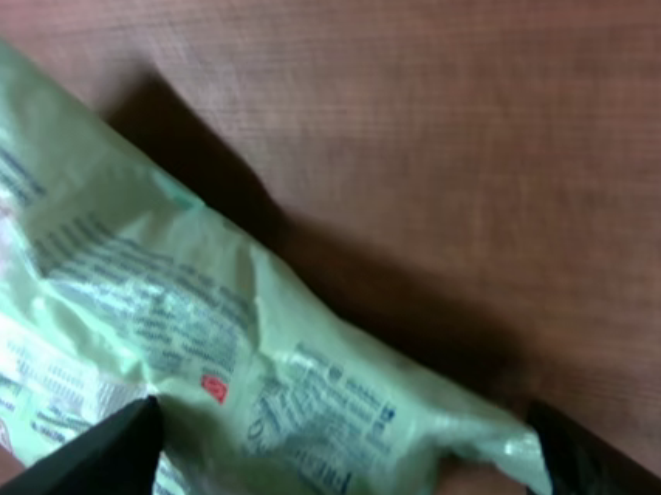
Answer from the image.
**Give me the direct distance from the surface at (161, 381) to the surface at (541, 413).
1: 11.2 cm
2: 6.7 cm**
2

**is the surface at (571, 330) further away than 20 cm from cam
1: Yes
2: No**
2

**Quick check: how far is the surface at (67, 455) from the surface at (178, 364)?
1: 2.4 cm
2: 4.7 cm**
1

**Depth to the surface at (541, 413), please.
1: 5.3 cm
2: 23.6 cm
3: 14.3 cm
4: 8.7 cm**
4

